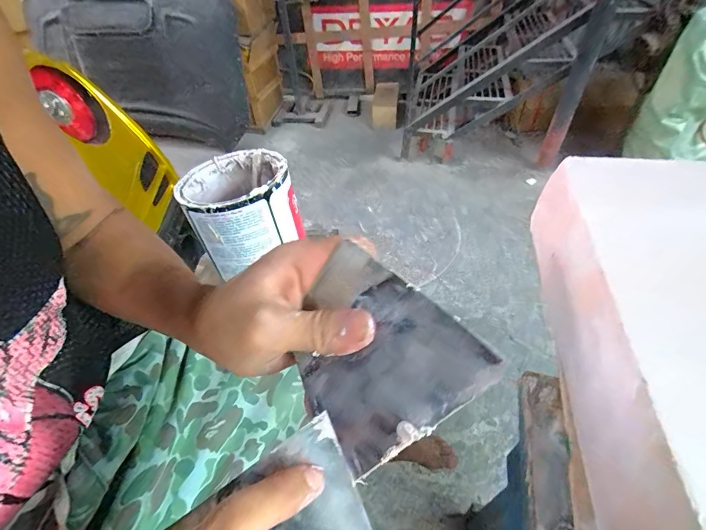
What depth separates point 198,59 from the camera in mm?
2171

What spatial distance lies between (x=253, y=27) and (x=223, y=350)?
8.987 ft

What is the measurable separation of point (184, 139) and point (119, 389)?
2483mm

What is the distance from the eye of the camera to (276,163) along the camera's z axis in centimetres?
54.2

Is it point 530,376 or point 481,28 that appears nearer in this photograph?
point 530,376

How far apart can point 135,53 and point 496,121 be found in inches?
93.35

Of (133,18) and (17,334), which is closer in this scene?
(17,334)

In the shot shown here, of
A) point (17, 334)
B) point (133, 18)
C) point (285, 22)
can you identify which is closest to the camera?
point (17, 334)

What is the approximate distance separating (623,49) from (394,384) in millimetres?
2156

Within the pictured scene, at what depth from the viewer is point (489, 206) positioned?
1.803 metres

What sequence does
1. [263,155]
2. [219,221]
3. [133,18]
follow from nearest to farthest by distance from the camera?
1. [219,221]
2. [263,155]
3. [133,18]

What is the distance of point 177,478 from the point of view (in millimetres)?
309

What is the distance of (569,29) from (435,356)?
225.1cm

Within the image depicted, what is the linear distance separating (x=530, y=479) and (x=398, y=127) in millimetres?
2425

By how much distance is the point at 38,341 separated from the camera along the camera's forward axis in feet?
0.806

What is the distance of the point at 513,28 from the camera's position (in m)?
2.122

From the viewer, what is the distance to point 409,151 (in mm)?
2214

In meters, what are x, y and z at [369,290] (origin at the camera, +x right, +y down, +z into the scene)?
(0.009, 0.014, 0.187)

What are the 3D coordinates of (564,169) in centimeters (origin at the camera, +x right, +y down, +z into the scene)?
(28.8, -13.0, 47.6)

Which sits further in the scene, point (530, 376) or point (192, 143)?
point (192, 143)

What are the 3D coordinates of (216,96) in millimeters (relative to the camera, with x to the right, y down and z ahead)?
(-887, -1093, 2264)

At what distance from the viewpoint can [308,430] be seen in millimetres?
194

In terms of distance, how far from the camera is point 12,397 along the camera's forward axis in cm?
23.8
